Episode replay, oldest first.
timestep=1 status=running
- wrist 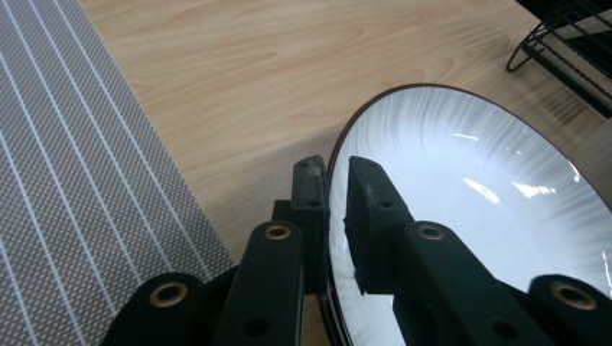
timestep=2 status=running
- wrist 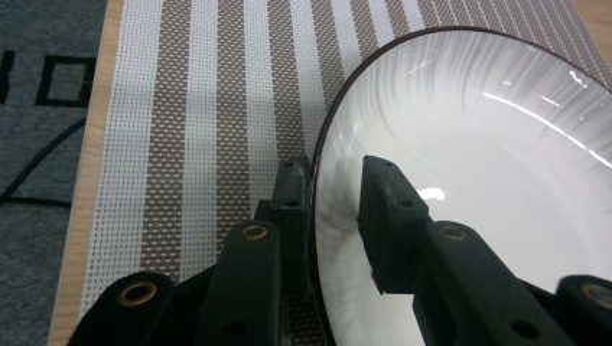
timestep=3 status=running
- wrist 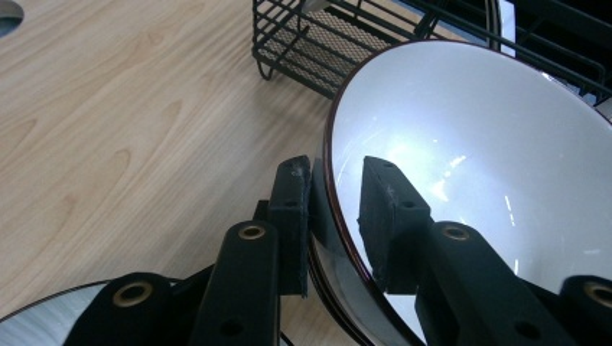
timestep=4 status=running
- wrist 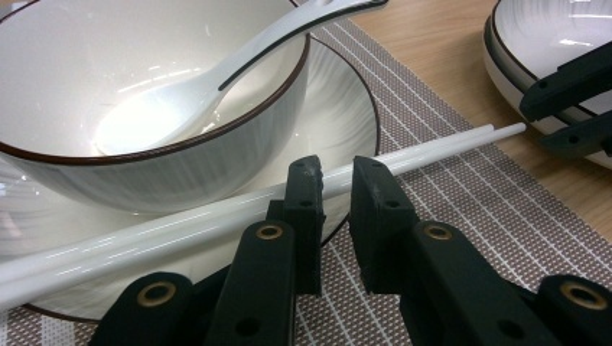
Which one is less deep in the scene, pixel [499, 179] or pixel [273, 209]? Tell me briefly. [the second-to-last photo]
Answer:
Pixel [273, 209] is closer.
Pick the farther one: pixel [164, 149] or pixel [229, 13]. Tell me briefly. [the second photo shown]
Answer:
I think pixel [229, 13].
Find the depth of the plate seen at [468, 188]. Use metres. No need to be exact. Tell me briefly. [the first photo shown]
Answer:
0.20 m from the camera.
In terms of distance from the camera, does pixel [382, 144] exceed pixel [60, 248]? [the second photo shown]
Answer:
No.
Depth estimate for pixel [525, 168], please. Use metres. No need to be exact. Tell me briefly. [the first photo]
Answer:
About 0.19 m from the camera.
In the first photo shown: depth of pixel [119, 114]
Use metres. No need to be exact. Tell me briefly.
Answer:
The depth is 0.17 m.
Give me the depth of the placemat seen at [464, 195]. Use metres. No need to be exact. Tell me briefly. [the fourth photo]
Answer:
It's about 0.16 m away.
